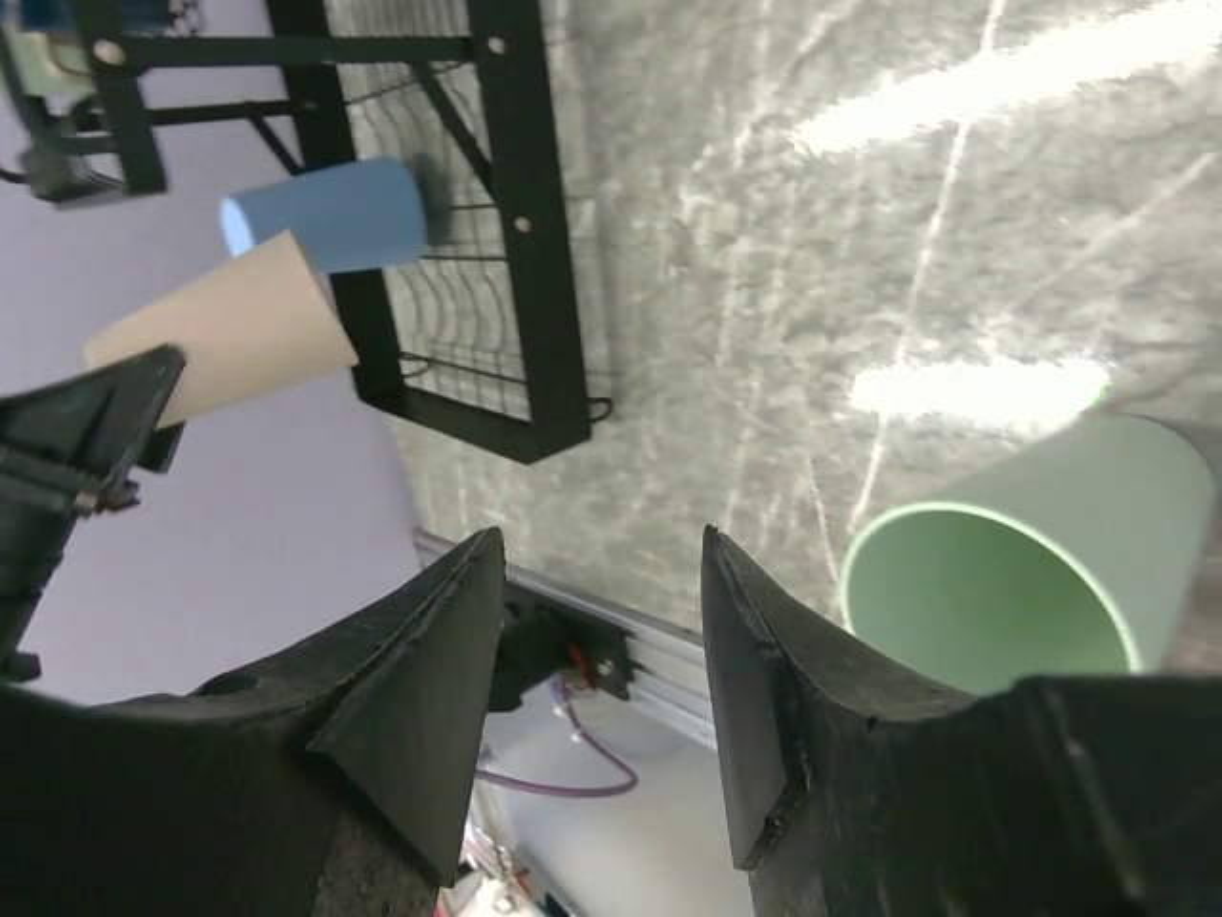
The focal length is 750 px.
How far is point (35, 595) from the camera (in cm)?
40.7
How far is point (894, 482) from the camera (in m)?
0.371
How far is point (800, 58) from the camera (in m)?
0.334
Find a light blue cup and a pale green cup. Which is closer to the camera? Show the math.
Light blue cup: at (354, 214), depth ≈ 55.5 cm
Pale green cup: at (1062, 514), depth ≈ 20.1 cm
Compare the depths: 20.1 < 55.5
Closer: pale green cup
